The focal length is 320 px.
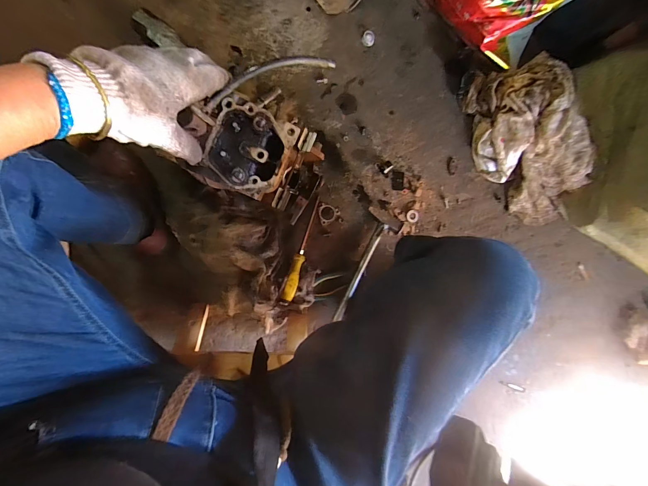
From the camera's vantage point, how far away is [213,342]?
68.5 cm

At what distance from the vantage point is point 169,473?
0.753 feet

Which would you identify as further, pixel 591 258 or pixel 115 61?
pixel 591 258

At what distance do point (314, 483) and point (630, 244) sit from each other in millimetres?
814

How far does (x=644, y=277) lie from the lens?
30.79 inches

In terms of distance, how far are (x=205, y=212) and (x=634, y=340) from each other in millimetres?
1065

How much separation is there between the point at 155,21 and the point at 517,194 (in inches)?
34.98

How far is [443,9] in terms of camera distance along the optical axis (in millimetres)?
724

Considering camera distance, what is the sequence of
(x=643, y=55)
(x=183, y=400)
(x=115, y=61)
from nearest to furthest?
(x=115, y=61) < (x=183, y=400) < (x=643, y=55)

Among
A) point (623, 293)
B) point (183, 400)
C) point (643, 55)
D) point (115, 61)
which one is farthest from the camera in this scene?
point (623, 293)

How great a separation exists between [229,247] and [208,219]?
0.248ft

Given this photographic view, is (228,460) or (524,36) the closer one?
(228,460)

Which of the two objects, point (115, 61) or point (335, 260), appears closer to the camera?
point (115, 61)

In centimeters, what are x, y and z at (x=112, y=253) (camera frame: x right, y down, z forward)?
(-45.4, 2.2, 67.7)

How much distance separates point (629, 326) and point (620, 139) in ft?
1.51

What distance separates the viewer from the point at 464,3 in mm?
682

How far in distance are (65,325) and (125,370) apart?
0.07 m

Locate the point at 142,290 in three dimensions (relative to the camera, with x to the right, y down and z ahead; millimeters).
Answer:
(-404, 106, 703)

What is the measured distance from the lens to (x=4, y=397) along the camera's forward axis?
28.3cm

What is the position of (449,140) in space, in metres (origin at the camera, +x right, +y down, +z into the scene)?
(0.312, -0.256, 0.785)

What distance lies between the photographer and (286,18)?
29.17 inches

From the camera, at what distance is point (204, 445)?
0.26 metres

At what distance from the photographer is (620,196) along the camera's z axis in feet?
2.23
